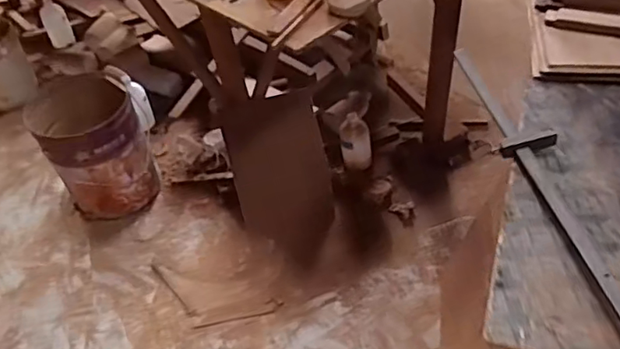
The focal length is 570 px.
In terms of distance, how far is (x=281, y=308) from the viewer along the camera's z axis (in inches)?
61.68

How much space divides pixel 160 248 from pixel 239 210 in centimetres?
25.8

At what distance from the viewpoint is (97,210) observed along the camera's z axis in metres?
1.787

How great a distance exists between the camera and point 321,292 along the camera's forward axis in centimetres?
158.6

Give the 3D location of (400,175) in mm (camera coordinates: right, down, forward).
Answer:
(285, 4, 1775)

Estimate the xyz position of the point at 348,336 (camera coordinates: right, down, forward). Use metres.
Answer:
(0.100, 0.419, 1.467)

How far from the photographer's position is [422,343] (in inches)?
56.69

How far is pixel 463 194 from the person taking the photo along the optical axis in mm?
1713

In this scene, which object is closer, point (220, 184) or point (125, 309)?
point (125, 309)

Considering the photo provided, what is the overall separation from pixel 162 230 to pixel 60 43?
1.091 m

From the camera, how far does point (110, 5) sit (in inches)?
104.18

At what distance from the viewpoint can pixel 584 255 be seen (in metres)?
0.678

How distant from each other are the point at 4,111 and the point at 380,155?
1.427 metres

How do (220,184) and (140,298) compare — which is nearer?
(140,298)

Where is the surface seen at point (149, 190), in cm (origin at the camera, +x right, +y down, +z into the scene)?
(-49.4, 5.0, 180.6)

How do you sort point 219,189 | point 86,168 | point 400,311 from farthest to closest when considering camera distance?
point 219,189 → point 86,168 → point 400,311

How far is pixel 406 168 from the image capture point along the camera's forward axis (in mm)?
1778

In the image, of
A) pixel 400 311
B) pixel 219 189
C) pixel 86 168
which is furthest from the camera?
pixel 219 189

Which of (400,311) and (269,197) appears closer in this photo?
(400,311)

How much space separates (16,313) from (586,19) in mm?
1610

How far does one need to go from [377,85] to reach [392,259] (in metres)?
0.798

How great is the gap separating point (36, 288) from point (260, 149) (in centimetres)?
75.1

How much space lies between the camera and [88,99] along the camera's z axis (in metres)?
1.708
